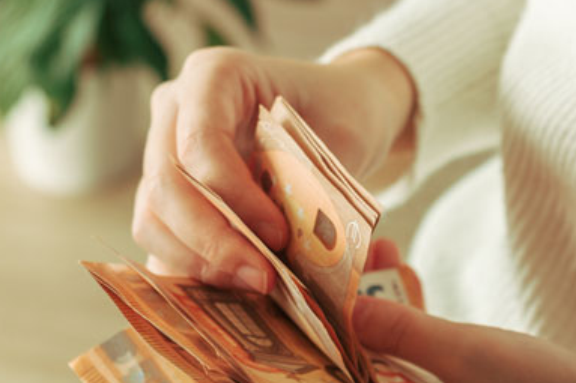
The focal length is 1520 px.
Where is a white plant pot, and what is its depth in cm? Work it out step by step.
Location: (81, 132)
Opposite edges: (15, 170), (152, 84)
Size in pixels = √((152 − 15)² + (170 − 84)²) = 162 px
True size ≈ 11.0 cm
Distance = focal length × true size / size in pixels = 1520 × 11.0 / 162 = 103.2 cm
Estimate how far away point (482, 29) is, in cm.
76.6
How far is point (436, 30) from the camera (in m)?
0.743
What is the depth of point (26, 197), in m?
1.053
